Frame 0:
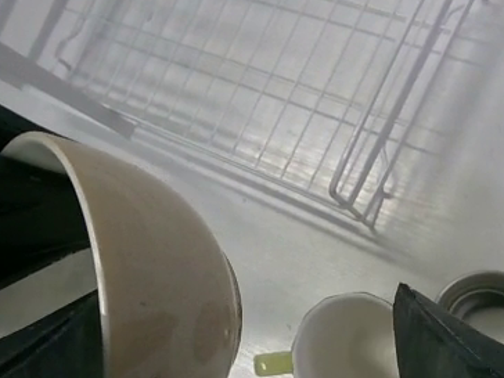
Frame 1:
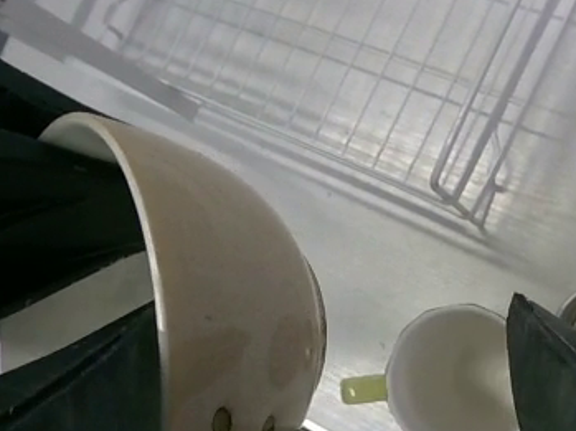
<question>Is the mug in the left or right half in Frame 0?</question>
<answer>Right.</answer>
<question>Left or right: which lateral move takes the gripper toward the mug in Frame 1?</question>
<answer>Right.</answer>
